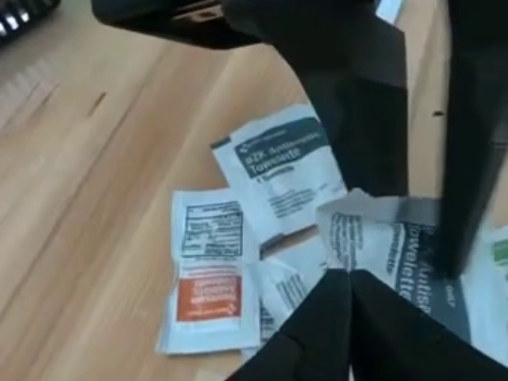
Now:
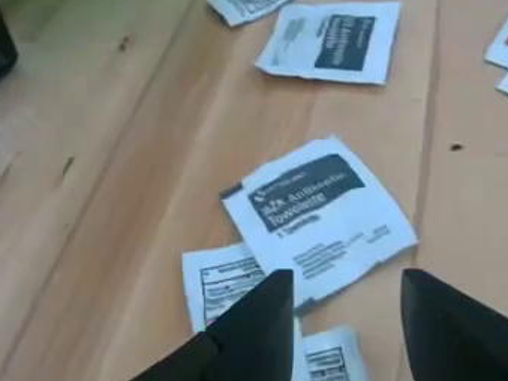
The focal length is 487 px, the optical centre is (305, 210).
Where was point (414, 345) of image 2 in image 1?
on the gripper
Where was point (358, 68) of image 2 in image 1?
hidden
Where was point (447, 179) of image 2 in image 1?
[426, 138]
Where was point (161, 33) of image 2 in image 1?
out of view
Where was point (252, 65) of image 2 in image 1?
hidden
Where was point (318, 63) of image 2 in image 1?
hidden
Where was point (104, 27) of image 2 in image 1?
out of view
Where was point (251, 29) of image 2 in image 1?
hidden
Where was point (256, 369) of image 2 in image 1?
on the gripper
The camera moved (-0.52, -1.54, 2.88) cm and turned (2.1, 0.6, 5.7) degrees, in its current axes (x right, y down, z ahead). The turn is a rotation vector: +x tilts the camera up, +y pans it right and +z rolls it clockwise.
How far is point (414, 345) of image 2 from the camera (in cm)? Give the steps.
Same point in image 1: it moves with the camera, so can't triangulate
Estimated depth ≈ 9.6 cm
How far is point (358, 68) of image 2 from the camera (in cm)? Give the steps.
Same point in image 1: hidden, so can't triangulate
Estimated depth ≈ 20.2 cm
